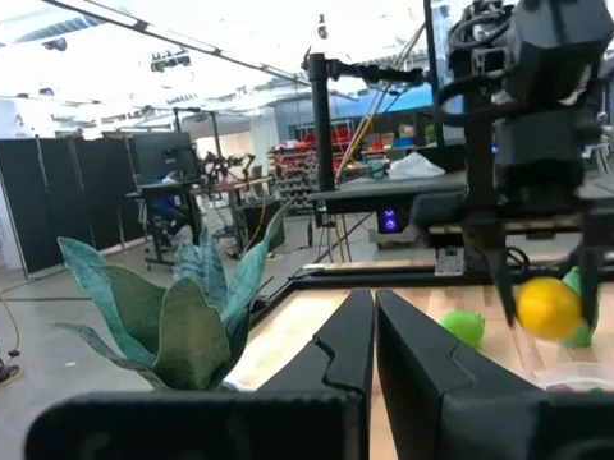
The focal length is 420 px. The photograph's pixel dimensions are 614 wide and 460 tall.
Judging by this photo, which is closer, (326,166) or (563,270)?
(563,270)

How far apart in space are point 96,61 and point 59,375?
3704 mm

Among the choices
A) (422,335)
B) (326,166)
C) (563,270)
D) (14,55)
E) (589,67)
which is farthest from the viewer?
(14,55)

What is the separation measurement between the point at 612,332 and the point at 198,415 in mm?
611

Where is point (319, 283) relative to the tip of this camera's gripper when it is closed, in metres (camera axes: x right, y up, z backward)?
(0.008, -0.087, -0.725)

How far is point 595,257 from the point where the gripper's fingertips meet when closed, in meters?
0.234

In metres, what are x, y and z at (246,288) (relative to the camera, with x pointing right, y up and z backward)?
(-0.047, -0.046, -0.329)

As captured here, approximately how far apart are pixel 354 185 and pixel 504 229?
994mm

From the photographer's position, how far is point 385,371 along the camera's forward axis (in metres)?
0.086

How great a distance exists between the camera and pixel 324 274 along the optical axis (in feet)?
2.883

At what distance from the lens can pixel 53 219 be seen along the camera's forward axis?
446.2 cm

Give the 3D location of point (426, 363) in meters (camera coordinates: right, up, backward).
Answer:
(0.019, -0.021, -0.065)

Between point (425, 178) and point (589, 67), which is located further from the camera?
point (425, 178)

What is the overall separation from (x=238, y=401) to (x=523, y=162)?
0.296 metres

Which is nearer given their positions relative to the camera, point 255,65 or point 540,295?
point 540,295

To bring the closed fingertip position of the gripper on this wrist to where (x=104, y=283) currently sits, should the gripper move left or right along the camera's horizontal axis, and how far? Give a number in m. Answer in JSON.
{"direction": "left", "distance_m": 0.168}

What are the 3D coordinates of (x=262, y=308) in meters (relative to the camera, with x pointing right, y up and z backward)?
(-0.078, -0.141, -0.748)

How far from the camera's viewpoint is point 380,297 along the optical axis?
0.325 feet

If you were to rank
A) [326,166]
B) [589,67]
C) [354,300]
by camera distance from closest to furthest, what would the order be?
[354,300] < [589,67] < [326,166]

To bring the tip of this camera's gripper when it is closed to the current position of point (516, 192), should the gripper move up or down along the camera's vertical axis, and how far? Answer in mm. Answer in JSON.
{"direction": "up", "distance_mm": 48}

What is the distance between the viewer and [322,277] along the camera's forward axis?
2.794 ft

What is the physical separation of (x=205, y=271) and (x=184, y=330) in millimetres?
109

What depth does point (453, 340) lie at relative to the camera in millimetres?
73

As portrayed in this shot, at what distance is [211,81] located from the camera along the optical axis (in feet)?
16.841

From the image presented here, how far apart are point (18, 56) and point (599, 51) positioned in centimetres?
566.8

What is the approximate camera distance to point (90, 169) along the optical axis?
183.12 inches

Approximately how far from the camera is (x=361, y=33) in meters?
4.620
